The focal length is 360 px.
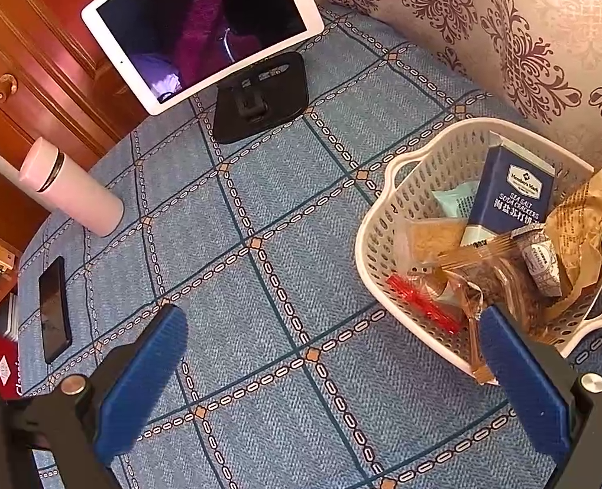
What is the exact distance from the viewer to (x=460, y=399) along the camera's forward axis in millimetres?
234

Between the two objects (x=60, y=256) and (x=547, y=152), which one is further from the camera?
(x=60, y=256)

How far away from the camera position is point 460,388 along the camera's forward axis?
0.238m

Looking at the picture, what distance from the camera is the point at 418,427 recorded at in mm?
238

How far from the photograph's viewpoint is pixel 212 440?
0.968 feet

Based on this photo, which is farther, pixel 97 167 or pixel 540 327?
pixel 97 167

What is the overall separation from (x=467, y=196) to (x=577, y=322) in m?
0.123

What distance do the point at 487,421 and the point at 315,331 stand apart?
0.160 meters

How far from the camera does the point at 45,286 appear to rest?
1.603 ft

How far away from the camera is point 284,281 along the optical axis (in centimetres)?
33.6

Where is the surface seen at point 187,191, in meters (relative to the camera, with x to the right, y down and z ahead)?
(-0.145, -0.064, 0.444)

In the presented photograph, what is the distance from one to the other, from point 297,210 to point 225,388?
0.187m

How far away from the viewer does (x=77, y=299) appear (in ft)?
1.472

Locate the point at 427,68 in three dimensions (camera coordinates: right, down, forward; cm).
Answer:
(14.5, -20.2, 36.7)

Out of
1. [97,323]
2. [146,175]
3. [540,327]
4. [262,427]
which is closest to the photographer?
[540,327]

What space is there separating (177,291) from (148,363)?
0.310 meters

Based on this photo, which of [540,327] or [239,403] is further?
[239,403]

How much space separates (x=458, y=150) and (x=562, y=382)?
235mm

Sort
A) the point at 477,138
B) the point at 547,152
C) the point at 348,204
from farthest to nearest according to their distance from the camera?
1. the point at 348,204
2. the point at 477,138
3. the point at 547,152

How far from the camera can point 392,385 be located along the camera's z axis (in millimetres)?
261

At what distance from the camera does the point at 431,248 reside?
219 mm

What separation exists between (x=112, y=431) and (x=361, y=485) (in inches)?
9.40

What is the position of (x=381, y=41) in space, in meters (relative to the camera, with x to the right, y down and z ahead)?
(0.102, -0.265, 0.414)
